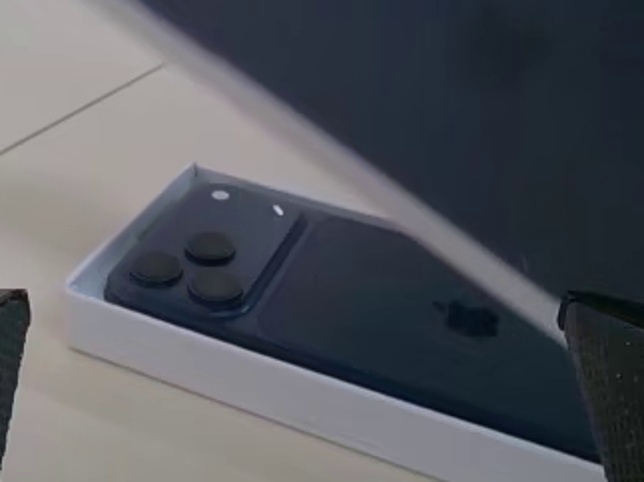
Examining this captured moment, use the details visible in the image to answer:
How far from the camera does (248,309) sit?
222mm

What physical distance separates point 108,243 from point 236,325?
0.050 meters

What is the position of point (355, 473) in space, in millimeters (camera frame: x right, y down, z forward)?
(9, 62, 212)

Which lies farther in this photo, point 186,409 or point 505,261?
point 186,409

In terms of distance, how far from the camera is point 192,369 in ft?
0.729

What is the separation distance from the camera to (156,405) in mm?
222

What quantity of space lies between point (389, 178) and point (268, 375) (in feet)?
0.292

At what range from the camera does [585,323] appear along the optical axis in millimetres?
102

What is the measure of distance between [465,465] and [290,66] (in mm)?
118

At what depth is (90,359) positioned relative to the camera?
0.233 m

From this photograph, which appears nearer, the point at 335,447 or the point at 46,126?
the point at 335,447

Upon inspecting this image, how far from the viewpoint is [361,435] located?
0.212m

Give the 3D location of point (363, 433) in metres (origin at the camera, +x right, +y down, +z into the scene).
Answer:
(0.011, 0.051, 0.211)

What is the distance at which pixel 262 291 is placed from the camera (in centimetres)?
23.0

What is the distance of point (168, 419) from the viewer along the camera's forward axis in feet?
0.716

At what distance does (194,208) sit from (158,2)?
0.131 meters

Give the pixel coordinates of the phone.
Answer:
(383,321)

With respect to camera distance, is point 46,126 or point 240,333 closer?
point 240,333
